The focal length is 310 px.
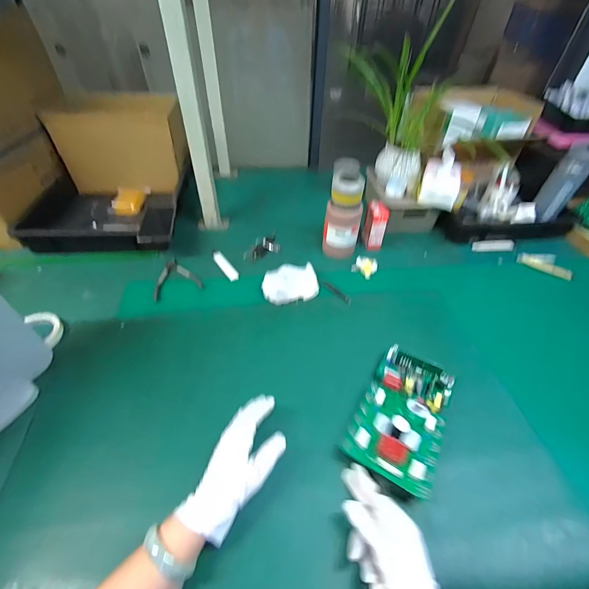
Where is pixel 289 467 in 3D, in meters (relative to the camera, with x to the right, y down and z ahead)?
(-0.008, 0.262, 0.466)

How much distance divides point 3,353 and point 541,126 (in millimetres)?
1398

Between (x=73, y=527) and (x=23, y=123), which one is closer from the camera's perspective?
(x=73, y=527)

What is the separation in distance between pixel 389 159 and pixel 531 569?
0.865 meters

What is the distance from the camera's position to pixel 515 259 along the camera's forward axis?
0.821 metres

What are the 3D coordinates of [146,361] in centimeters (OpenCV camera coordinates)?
(-27.9, 12.7, 57.9)

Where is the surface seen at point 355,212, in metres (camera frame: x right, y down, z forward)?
(0.147, -0.199, 0.741)

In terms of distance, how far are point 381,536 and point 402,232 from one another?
2.434 ft

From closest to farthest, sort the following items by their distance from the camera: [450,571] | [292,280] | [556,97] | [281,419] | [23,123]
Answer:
1. [450,571]
2. [281,419]
3. [292,280]
4. [23,123]
5. [556,97]

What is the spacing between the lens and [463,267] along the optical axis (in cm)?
79.4

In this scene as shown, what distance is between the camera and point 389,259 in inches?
31.77

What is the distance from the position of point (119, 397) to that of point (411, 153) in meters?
0.903

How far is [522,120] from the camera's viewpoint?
925 mm

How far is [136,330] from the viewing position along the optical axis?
62.0 centimetres

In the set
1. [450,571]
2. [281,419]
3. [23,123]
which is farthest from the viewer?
[23,123]

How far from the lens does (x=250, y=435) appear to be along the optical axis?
0.432 metres

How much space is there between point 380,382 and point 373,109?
102.8 cm

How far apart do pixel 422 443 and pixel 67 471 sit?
0.527 metres

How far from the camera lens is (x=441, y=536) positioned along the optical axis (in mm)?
414

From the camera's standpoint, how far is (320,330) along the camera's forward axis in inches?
25.81

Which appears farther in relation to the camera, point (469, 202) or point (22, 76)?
point (469, 202)

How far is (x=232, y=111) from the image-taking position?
2194 mm
